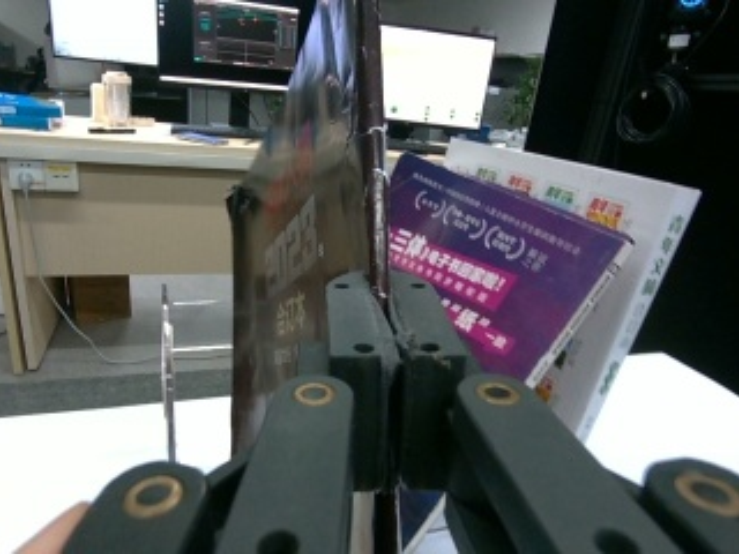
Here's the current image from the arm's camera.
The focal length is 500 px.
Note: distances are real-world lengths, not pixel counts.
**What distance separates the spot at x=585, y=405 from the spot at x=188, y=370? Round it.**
5 ft

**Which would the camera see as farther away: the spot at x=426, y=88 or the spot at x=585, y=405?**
The spot at x=426, y=88

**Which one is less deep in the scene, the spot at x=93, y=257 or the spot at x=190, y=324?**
The spot at x=93, y=257

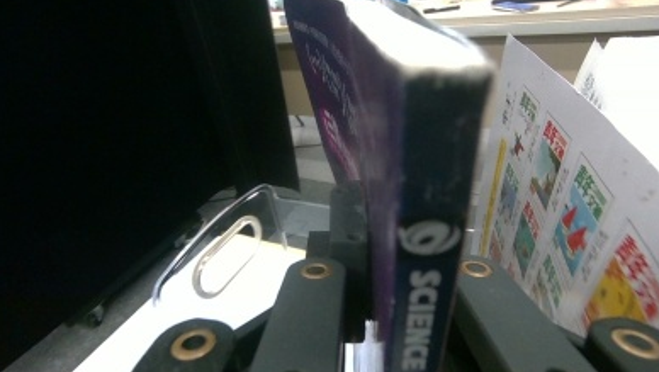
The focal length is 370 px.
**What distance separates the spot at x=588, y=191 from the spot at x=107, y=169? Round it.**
4 ft

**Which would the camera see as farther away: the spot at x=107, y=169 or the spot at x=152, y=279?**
The spot at x=152, y=279

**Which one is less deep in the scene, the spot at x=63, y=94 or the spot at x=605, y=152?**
The spot at x=605, y=152

